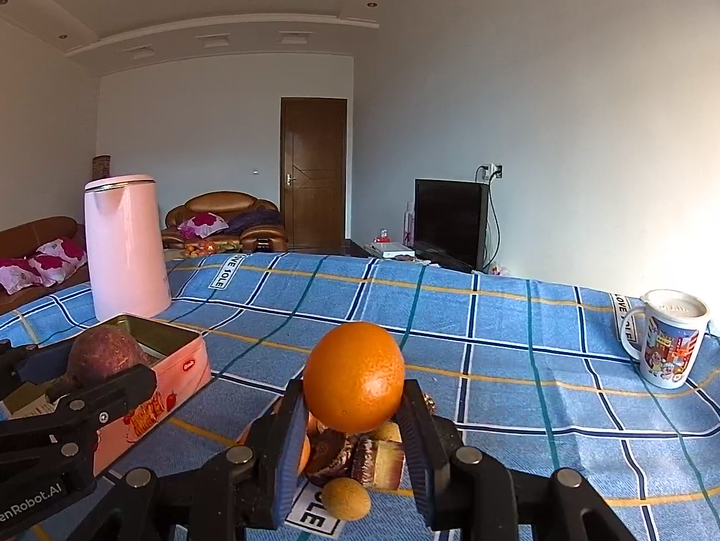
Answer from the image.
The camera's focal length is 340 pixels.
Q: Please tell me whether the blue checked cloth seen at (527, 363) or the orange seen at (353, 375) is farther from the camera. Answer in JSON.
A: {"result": "blue checked cloth"}
